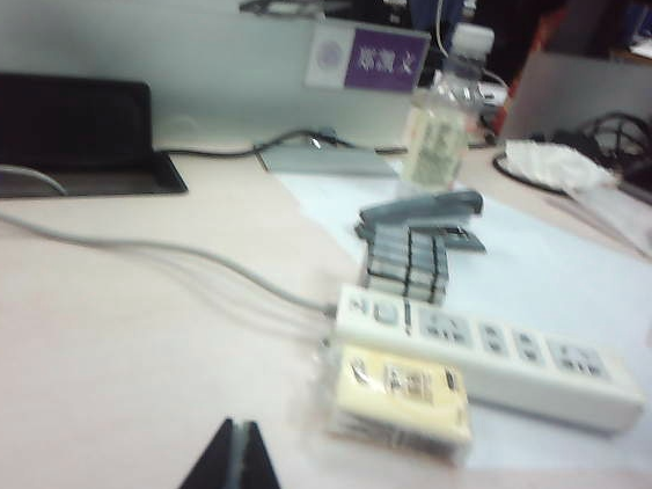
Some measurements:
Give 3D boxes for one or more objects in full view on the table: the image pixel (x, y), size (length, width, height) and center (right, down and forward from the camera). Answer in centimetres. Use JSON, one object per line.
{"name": "yellow box", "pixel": [393, 400], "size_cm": [7.5, 4.6, 3.1], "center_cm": [4.1, 9.5, 31.8]}

